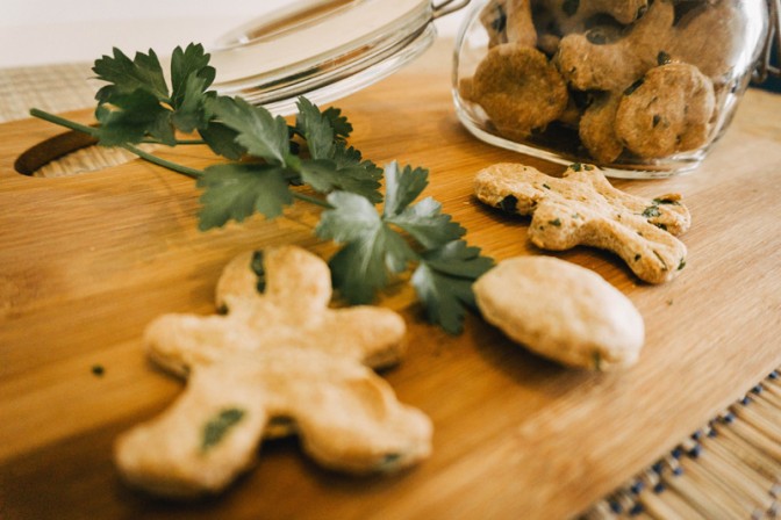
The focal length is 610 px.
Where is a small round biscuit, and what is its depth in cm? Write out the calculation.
Position in the image: (561, 312)
Endpoints: (479, 279), (642, 345)
Apparent span = sqrt((642 - 479)**2 + (345 - 279)**2) = 176 px
Physical span ~ 3.7 cm
Depth = focal length * physical span / apparent span = 610 * 3.7 / 176 = 12.8 cm
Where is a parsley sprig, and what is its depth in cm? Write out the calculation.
Position in the image: (285, 170)
Endpoints: (93, 69), (473, 281)
Apparent span = sqrt((473 - 93)**2 + (281 - 69)**2) = 435 px
Physical span ~ 11.3 cm
Depth = focal length * physical span / apparent span = 610 * 11.3 / 435 = 15.8 cm
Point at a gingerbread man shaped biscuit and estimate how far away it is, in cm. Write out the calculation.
Position in the image: (273, 382)
Endpoints: (117, 440), (399, 349)
Apparent span = sqrt((399 - 117)**2 + (440 - 349)**2) = 296 px
Physical span ~ 5.5 cm
Depth = focal length * physical span / apparent span = 610 * 5.5 / 296 = 11.3 cm
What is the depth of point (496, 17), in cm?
22.2
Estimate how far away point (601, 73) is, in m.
0.193
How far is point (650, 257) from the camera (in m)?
0.158
